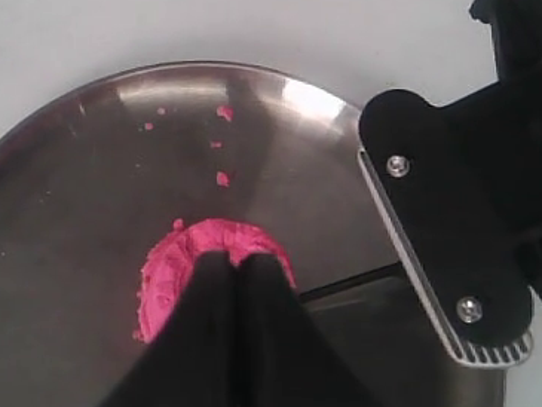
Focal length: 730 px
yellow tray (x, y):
not in frame
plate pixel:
x=223, y=177
